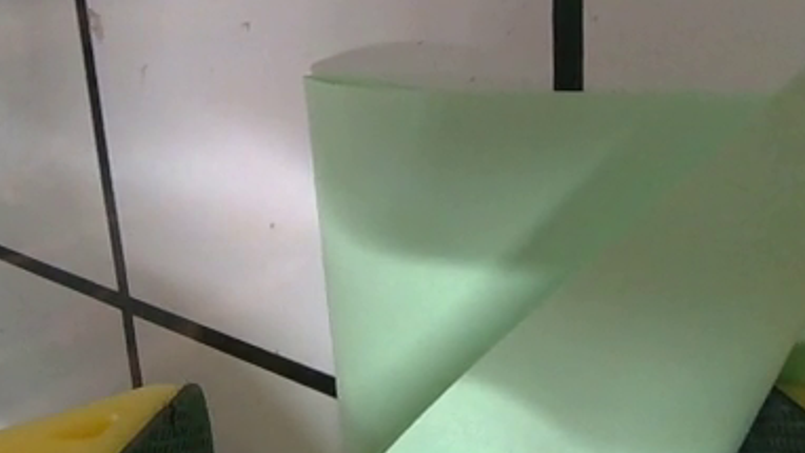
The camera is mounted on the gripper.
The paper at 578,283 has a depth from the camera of 93 millimeters.
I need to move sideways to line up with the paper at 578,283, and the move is 11 millimeters right.
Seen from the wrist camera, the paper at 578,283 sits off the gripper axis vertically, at 14 millimeters up.
